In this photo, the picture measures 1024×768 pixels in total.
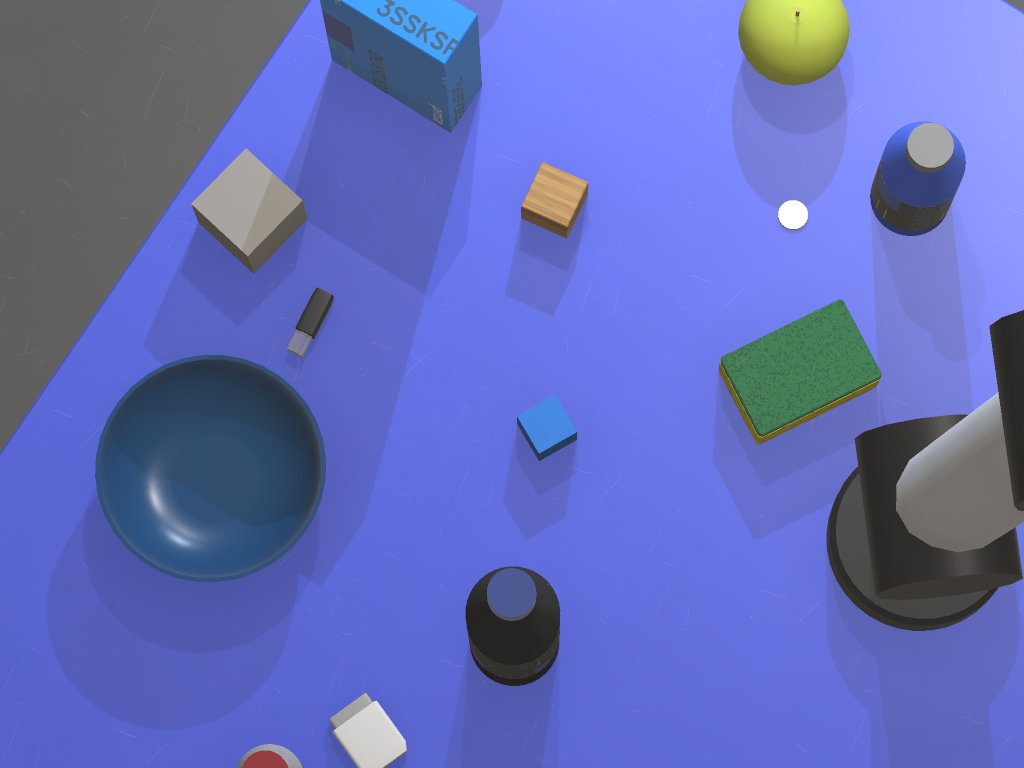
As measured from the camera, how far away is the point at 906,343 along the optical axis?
252.0 centimetres

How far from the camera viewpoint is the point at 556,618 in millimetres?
2340

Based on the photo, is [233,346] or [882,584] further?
[233,346]

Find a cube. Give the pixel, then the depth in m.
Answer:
[249, 211], 2.487 m

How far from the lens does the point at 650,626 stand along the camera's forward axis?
2483mm

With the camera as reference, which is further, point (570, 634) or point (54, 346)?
point (54, 346)

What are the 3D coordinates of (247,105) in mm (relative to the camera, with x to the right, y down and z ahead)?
(-182, -191, 2556)

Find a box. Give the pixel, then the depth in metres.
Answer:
(410, 51), 2.407 metres

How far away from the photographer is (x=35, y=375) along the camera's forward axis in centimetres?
346.4

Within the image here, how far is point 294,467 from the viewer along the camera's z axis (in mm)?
2494

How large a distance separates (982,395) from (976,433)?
37.0 cm

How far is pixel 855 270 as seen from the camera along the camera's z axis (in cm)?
253.0

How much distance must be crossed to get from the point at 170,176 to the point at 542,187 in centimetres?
105.2

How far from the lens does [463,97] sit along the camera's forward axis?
251.6cm

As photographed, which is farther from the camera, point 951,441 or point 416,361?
point 416,361

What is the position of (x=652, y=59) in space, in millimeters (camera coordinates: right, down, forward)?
(97, -223, 2560)

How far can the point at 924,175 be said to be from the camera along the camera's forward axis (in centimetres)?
242.1

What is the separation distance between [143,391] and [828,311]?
1.511ft

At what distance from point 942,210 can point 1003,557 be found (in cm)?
27.8
